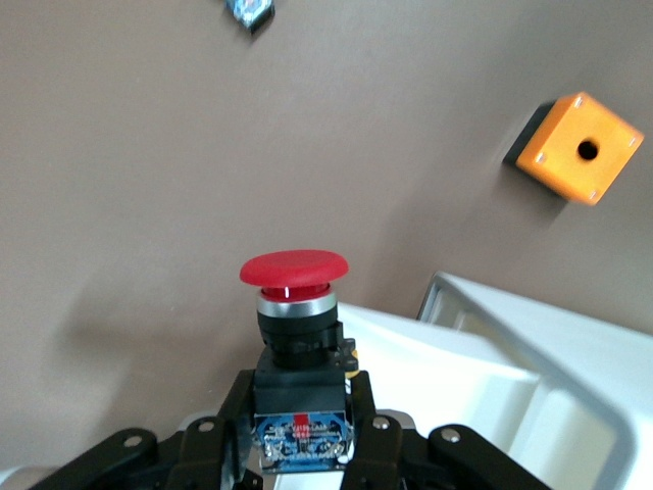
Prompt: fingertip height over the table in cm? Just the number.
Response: 28.1

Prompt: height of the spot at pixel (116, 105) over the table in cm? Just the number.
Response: 0.0

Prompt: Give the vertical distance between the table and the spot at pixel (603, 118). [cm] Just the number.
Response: 6.2

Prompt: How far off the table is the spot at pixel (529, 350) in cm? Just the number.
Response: 20.1

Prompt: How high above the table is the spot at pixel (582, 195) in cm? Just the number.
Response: 6.2

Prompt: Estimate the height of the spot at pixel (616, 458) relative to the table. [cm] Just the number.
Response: 26.1

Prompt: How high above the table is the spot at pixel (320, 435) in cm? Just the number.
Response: 30.7

